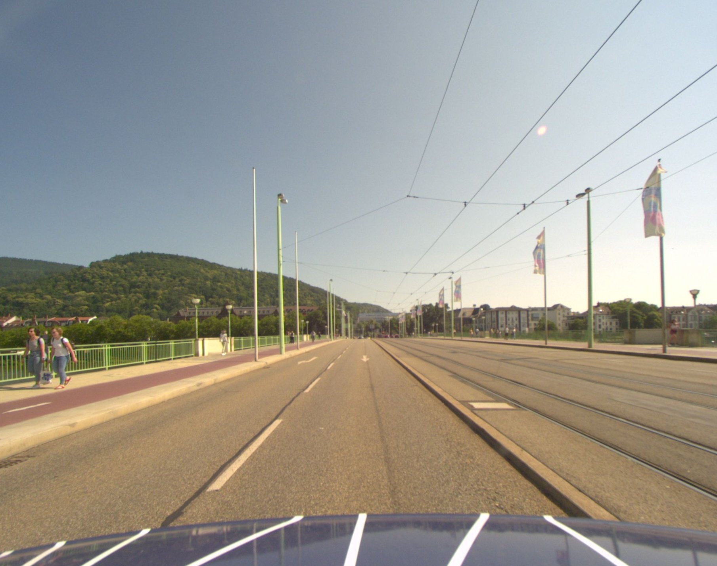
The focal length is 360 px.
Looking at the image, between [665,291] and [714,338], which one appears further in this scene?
[714,338]

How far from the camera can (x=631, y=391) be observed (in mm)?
8166

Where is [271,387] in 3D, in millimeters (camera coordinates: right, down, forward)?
(-2772, 3320, 11107)

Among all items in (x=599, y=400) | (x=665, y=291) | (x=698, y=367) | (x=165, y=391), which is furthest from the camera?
(x=665, y=291)

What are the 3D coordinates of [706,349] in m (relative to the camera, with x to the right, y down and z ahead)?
(19.82, 3.81, 20.00)

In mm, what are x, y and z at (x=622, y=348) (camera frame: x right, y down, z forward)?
(17303, 4316, 23127)

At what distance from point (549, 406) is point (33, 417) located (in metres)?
10.1

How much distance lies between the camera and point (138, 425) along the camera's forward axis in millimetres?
6791

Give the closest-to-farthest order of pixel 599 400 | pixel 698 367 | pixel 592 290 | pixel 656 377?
1. pixel 599 400
2. pixel 656 377
3. pixel 698 367
4. pixel 592 290

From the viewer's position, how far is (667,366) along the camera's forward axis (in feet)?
46.8

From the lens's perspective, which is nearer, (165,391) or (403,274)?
(165,391)

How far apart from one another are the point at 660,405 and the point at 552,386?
8.40ft

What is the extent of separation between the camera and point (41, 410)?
7.42 meters

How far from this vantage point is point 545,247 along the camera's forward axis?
30.9 metres

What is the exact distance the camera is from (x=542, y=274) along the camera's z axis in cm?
3032

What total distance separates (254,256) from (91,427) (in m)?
13.1

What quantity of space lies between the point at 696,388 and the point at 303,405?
949 cm

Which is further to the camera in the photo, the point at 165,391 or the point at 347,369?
the point at 347,369

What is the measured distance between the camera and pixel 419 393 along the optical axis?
902 cm

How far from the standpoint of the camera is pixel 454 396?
8108 millimetres

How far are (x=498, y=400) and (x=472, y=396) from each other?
2.11 ft

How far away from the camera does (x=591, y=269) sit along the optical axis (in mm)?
24438

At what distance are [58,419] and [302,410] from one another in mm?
4557
